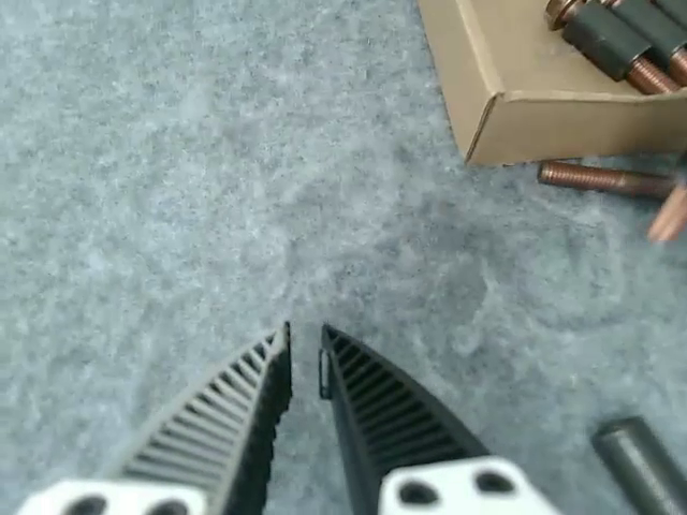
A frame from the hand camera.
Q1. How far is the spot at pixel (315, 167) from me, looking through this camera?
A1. Close to 7.5in.

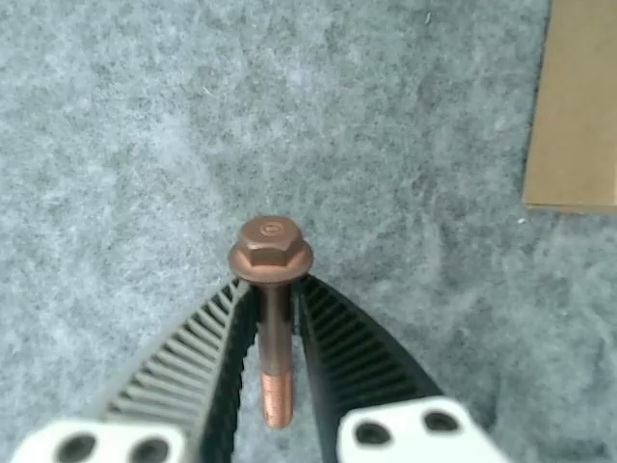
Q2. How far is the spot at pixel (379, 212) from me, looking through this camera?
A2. Close to 5.3in.

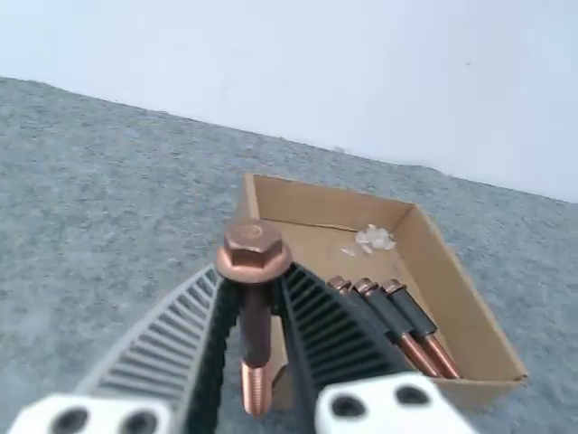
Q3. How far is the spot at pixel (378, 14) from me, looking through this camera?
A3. Close to 13.6in.

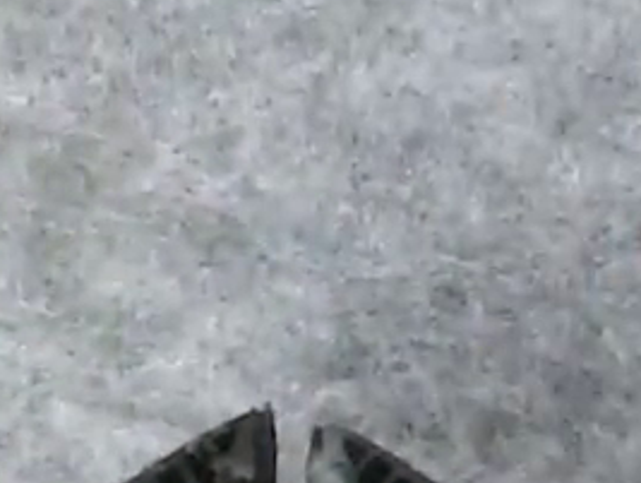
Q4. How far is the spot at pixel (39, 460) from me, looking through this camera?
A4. Close to 5.7in.

